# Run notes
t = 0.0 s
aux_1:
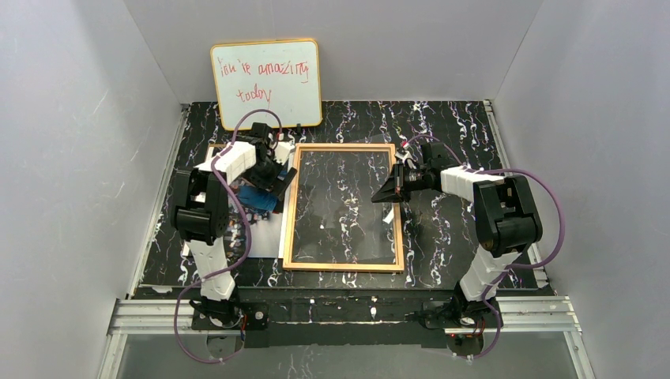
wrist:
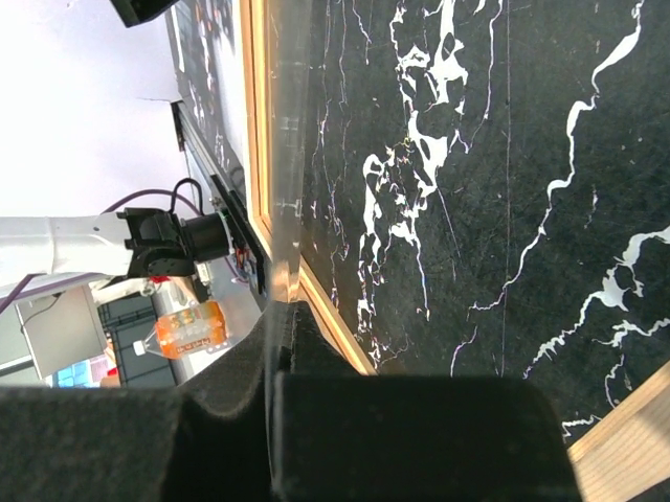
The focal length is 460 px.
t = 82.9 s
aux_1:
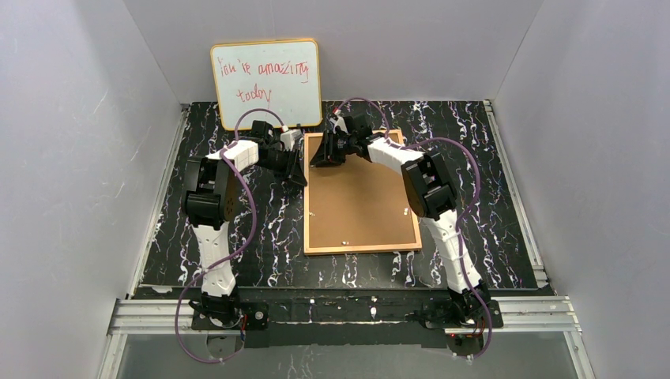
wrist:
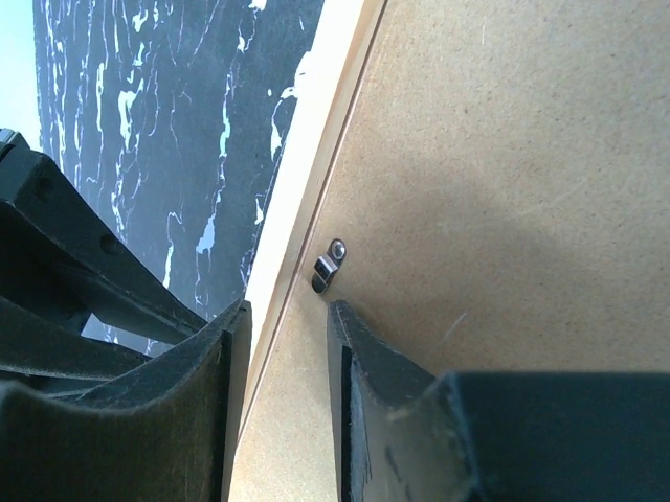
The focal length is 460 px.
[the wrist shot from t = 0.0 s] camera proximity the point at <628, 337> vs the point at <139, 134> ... The point at <628, 337>.
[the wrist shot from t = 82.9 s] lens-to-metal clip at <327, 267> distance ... 15.3 centimeters.
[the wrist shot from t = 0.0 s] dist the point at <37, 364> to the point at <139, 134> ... 68.4 centimeters.
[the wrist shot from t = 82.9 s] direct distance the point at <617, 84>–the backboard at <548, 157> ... 1.7 centimeters.
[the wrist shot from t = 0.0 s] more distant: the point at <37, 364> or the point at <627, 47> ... The point at <37, 364>.
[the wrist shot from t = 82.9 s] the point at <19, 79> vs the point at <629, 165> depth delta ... 40.3 centimeters.
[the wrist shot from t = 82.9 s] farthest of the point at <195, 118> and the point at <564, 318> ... The point at <195, 118>.
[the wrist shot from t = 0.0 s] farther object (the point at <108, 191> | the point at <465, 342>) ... The point at <108, 191>.
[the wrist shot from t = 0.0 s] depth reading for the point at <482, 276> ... 19.0 centimeters.
